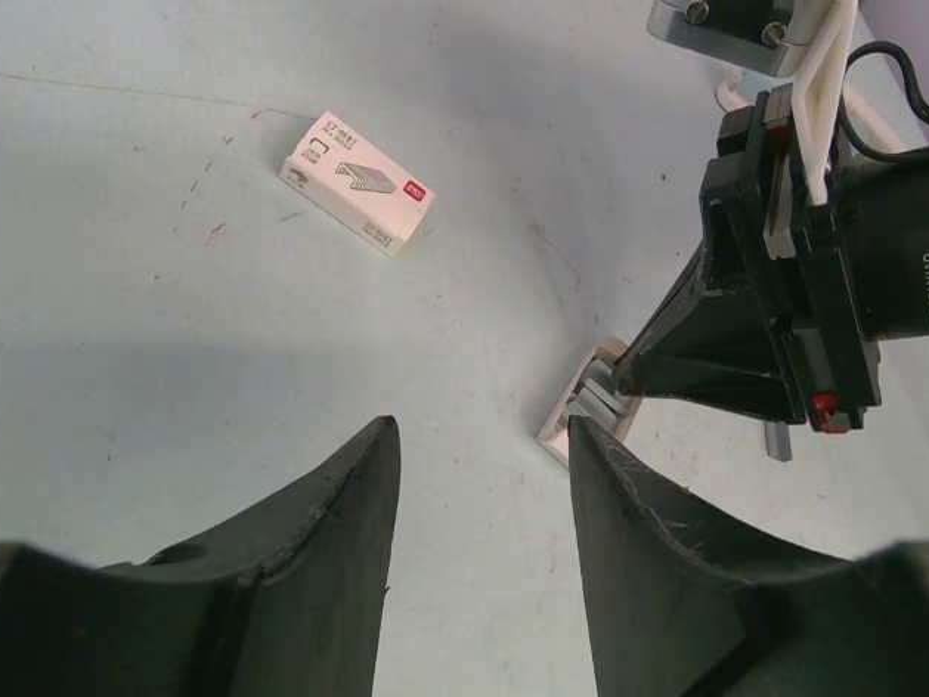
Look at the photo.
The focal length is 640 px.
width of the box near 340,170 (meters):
0.032
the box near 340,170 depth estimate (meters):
0.244
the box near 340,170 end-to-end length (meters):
0.053
